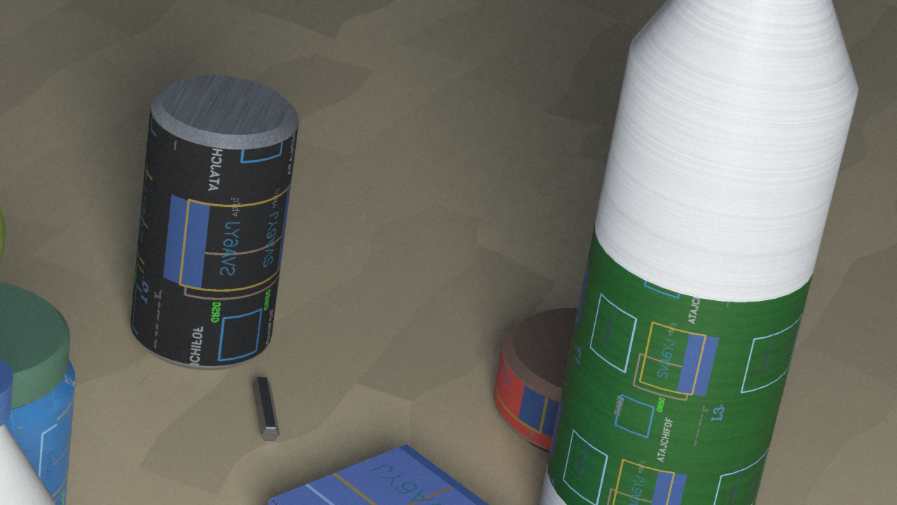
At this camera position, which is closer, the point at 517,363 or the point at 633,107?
the point at 633,107

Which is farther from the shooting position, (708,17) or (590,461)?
(590,461)

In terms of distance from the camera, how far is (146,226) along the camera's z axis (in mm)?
1096

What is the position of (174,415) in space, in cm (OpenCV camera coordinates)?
(-12.2, 7.2, 108.3)

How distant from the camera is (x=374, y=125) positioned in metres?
1.36

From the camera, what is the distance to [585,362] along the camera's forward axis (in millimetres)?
970

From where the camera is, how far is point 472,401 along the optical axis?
1129mm

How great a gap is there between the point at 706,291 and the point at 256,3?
620mm

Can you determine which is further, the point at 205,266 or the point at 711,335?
the point at 205,266

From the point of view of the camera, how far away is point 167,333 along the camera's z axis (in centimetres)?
110.8

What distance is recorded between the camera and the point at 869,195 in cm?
137.4

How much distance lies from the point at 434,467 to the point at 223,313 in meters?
0.14

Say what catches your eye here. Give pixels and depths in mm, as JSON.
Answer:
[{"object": "can", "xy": [212, 221], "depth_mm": 1075}]

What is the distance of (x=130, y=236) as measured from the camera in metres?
1.22

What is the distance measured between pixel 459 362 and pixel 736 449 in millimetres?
220

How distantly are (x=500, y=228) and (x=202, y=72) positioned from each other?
8.63 inches

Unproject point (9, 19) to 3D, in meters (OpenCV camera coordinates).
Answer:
(-0.254, -0.135, 1.412)

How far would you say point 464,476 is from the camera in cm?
107.5
